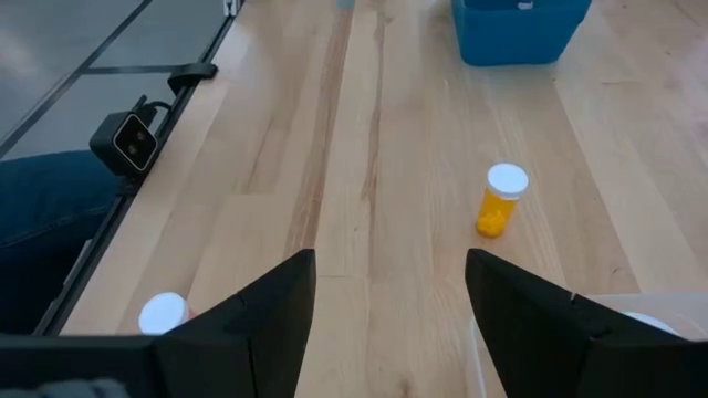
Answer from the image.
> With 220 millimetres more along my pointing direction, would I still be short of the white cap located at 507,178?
no
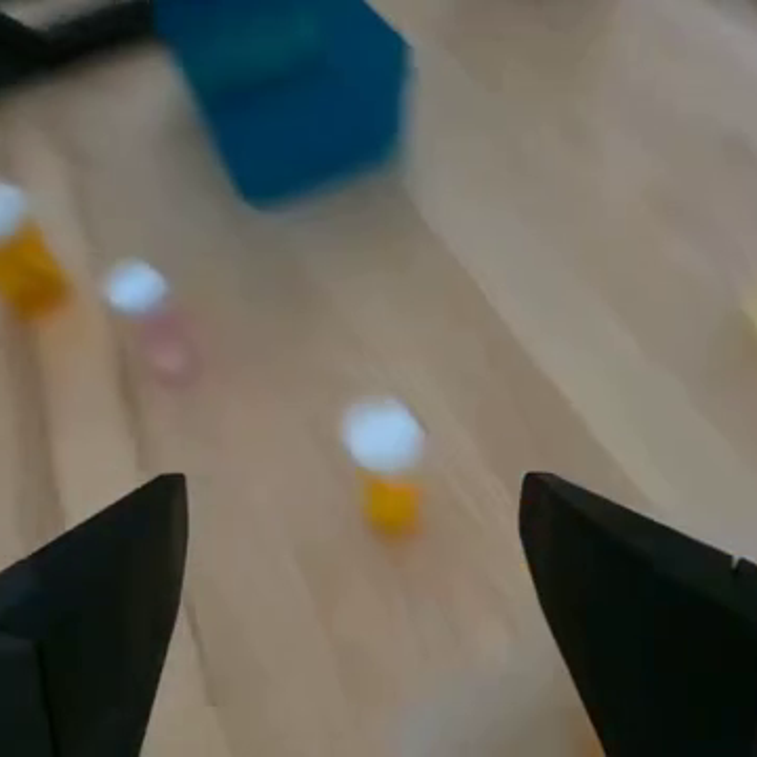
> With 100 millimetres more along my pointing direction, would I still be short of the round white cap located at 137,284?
yes
